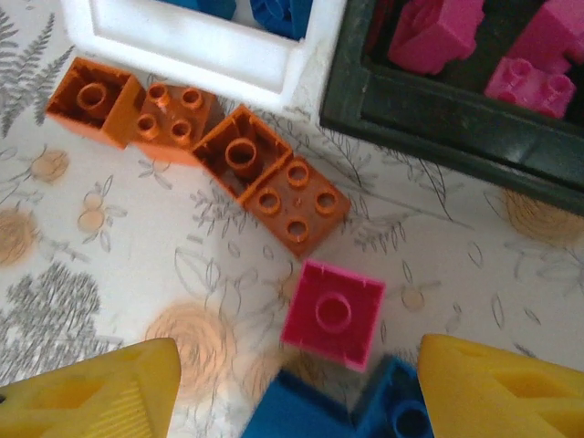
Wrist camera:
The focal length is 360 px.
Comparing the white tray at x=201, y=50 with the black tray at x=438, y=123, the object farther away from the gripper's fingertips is the white tray.
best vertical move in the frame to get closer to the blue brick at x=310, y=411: down
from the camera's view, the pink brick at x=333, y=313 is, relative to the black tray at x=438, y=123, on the left.
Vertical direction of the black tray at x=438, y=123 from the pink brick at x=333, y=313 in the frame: up
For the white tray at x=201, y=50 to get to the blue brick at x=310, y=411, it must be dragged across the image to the right.
